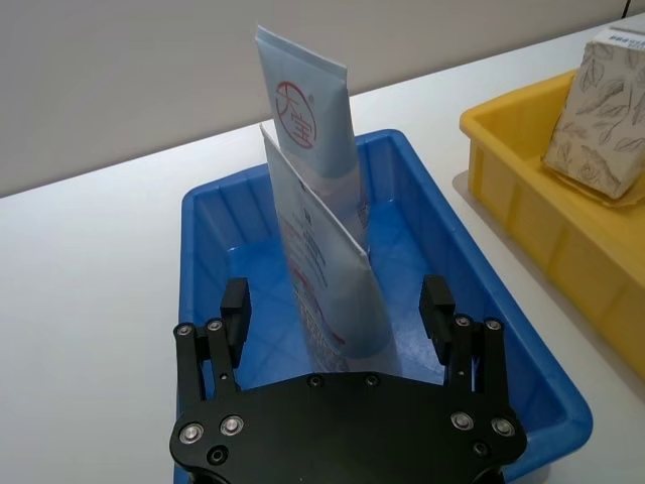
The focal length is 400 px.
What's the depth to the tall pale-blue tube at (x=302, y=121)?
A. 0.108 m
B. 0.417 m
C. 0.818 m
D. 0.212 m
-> D.
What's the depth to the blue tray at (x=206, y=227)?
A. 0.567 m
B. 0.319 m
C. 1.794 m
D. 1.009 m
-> B.
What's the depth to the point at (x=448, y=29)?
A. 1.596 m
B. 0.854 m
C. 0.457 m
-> C.
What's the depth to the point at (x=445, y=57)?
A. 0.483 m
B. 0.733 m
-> A.
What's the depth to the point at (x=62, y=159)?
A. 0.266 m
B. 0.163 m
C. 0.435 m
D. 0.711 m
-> C.
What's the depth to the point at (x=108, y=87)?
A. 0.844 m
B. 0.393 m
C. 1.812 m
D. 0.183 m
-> B.
